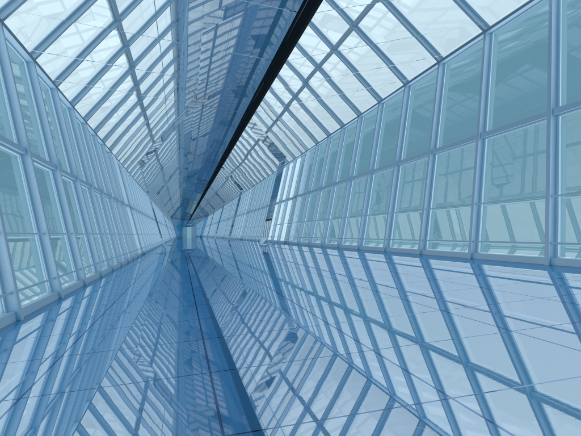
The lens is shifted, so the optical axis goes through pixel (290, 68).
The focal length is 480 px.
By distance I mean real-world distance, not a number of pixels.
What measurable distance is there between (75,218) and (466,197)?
28527 mm

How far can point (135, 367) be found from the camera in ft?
9.98

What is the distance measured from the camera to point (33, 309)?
5928mm

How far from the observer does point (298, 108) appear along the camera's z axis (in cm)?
1320

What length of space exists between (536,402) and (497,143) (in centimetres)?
4291

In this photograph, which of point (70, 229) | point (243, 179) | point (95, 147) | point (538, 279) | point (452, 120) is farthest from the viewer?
point (452, 120)

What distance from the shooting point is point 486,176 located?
128 feet

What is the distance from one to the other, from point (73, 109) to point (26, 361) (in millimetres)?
11280

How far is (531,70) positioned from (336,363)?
49.4 metres

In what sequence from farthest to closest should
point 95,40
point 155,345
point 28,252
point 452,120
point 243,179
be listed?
point 452,120, point 243,179, point 28,252, point 95,40, point 155,345

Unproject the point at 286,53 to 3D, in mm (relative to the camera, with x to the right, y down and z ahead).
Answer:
(-66, -259, 8551)

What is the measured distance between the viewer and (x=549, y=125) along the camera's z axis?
758cm

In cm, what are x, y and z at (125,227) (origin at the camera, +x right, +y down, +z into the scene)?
(-636, 616, 1854)

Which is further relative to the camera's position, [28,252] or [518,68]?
[518,68]

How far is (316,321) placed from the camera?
160 inches

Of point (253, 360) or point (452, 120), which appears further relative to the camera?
point (452, 120)

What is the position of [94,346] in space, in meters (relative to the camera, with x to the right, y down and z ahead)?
(-1.53, 2.16, 3.74)

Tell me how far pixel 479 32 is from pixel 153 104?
803 cm

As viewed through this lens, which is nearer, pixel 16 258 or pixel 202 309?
pixel 202 309

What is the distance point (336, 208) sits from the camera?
3292 cm

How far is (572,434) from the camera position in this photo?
1.72 meters

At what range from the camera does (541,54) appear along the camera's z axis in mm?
47537

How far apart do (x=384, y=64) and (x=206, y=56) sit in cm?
424
